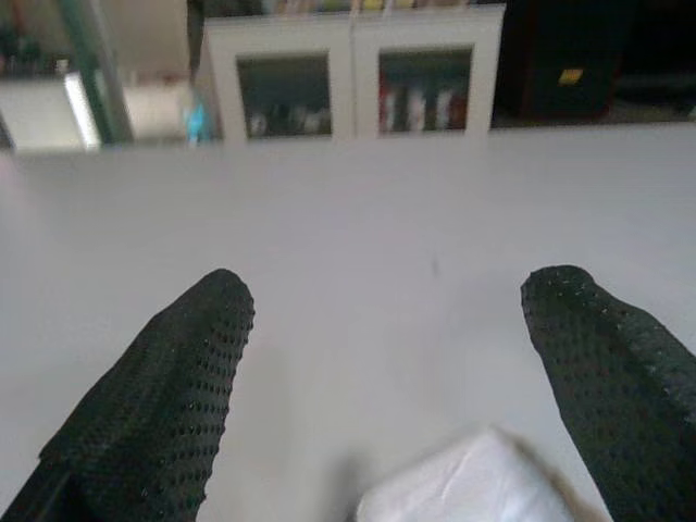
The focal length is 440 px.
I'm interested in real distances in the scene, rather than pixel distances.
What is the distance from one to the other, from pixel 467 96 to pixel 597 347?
110.2cm

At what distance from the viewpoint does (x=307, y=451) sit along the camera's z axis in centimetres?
18.3

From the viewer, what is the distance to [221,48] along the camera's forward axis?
0.979m

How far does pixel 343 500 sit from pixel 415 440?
0.040 metres

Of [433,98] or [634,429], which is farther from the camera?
[433,98]

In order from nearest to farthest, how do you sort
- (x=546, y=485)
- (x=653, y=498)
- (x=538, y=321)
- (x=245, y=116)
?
(x=653, y=498)
(x=538, y=321)
(x=546, y=485)
(x=245, y=116)

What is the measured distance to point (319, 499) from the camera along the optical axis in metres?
0.165

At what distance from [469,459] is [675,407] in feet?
0.388

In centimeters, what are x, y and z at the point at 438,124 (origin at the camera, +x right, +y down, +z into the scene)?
(21.9, -34.8, 112.7)

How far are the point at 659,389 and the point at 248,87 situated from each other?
3.659ft

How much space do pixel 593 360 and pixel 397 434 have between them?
0.130 meters

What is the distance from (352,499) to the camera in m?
0.165

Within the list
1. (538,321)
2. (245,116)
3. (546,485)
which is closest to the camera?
(538,321)

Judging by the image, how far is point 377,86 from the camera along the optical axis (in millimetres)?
1045

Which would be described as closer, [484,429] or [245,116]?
[484,429]

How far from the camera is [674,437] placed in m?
0.060

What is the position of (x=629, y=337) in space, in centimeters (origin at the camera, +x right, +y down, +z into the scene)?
(4.3, 1.2, 6.9)

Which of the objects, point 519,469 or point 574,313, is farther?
point 519,469

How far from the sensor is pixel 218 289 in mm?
87

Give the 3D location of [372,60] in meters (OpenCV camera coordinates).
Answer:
(0.045, -0.462, 1.014)

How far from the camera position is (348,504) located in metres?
0.164

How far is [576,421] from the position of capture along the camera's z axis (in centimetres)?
8.3

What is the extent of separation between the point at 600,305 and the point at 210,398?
0.227ft
